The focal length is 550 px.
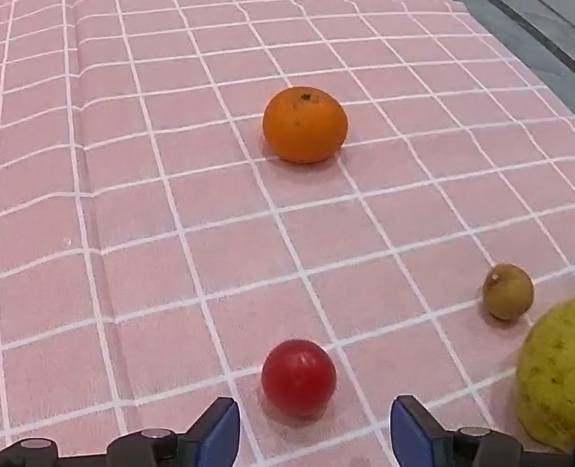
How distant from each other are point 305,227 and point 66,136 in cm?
14.7

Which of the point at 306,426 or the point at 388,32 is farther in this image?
the point at 388,32

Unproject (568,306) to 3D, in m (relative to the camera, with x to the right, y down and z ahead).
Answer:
(0.106, 0.026, 0.186)

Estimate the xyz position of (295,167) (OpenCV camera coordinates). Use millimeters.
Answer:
(4, -35, 291)

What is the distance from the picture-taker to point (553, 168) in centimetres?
31.9

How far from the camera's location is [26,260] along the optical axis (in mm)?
234

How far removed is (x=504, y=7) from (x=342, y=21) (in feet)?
4.388

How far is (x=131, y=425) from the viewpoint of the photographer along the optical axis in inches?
7.47

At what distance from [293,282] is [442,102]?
0.184 meters

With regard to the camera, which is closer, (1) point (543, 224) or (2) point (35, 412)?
(2) point (35, 412)

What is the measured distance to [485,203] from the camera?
28.9cm

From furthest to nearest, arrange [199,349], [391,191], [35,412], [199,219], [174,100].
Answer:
[174,100] → [391,191] → [199,219] → [199,349] → [35,412]

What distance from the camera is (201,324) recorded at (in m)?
0.223

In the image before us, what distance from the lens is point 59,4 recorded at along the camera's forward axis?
0.403m

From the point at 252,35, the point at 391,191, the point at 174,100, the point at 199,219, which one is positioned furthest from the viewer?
the point at 252,35

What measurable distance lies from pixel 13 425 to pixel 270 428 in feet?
0.330

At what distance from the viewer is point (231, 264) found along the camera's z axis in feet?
0.803

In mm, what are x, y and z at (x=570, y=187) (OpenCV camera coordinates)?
(175, -31, 309)

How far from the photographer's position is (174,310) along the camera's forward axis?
22.6 centimetres

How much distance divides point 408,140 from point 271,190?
95mm

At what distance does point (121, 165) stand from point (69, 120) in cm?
5.4

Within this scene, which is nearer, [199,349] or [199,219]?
[199,349]

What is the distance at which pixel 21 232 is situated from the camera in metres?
0.245
